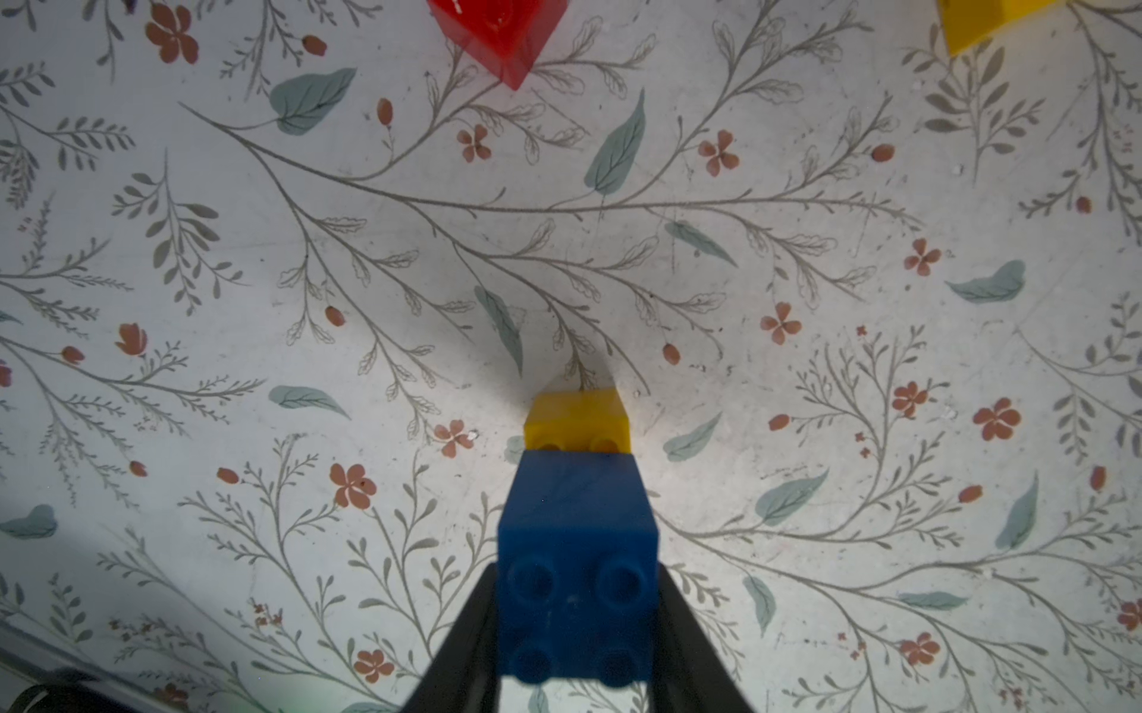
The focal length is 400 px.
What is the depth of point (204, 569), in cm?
16.8
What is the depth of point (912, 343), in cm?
15.1
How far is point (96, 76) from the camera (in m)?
0.142
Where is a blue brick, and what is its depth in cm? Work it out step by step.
Pixel: (577, 585)
Endpoints: (498, 566), (656, 571)
Span in pixels = √((656 - 498)² + (571 - 566)²) = 158 px
Physical span ≈ 3.1 cm
Distance from the camera = focal length × physical span / span in pixels = 400 × 3.1 / 158 = 7.8 cm
